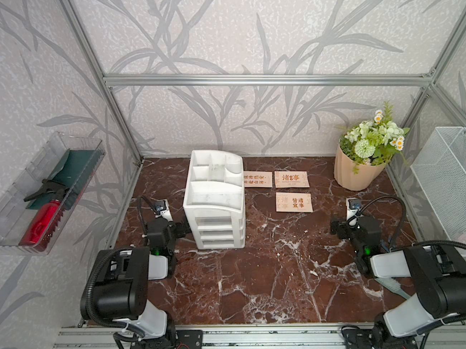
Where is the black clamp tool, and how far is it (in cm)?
(60, 190), 66.7 cm
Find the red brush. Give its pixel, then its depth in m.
(42, 228), 0.591 m
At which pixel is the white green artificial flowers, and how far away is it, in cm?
(374, 141), 84.2 cm
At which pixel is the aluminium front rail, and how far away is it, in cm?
(308, 344), 76.3 cm
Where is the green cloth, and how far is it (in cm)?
(73, 171), 75.2 cm
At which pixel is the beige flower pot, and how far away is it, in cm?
(345, 177), 103.9 cm
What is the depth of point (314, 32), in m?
0.863
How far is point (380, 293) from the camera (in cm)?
84.9
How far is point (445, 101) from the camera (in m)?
0.887
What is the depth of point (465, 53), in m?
0.834
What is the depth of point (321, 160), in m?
1.218
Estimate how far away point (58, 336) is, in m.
0.772
